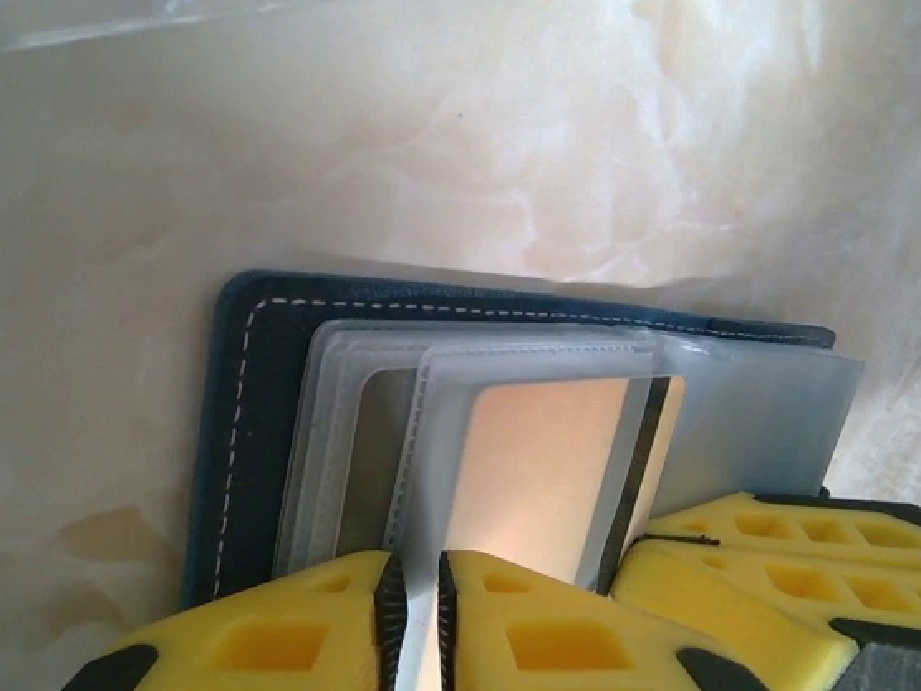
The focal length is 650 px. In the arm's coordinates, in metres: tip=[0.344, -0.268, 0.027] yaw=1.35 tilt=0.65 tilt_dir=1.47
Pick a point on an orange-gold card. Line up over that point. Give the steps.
Orange-gold card: pixel (540, 466)
Going straight down, the gripper lands at: (405, 570)
Gap right in the picture ≈ 0.027 m
Gap up in the picture ≈ 0.008 m
Picture right, in the arm's axes = (cos(yaw), sin(yaw)) = (cos(1.35), sin(1.35)) = (0.219, 0.976)
Picture up, in the arm's axes = (-sin(yaw), cos(yaw)) = (-0.976, 0.219)
Move = gap right × picture right + gap up × picture up = 0.027 × (0.219, 0.976) + 0.008 × (-0.976, 0.219) = (-0.002, 0.028) m
Goal = tip + move = (0.344, -0.268) + (-0.002, 0.028) = (0.342, -0.240) m
Length of the move = √((-0.002)² + 0.028²) = 0.028 m
Already lined up (within 0.02 m)? 0.028 ≥ 0.02, so no
